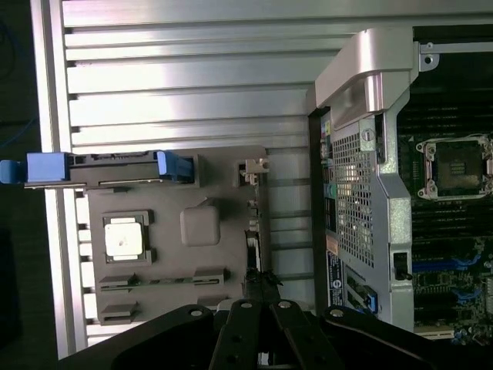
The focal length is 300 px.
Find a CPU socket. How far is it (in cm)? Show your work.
Position in the image: (457, 162)
Edge pixels: (454, 138), (456, 199)
Apparent size = √((456 − 454)² + (199 − 138)²) = 61 px
Real size ≈ 7.4 cm
Distance from the camera = focal length × real size ÷ apparent size = 300 × 7.4 ÷ 61 = 36.4 cm
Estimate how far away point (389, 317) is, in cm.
21.8
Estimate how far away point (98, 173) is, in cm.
21.9
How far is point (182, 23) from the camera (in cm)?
36.9
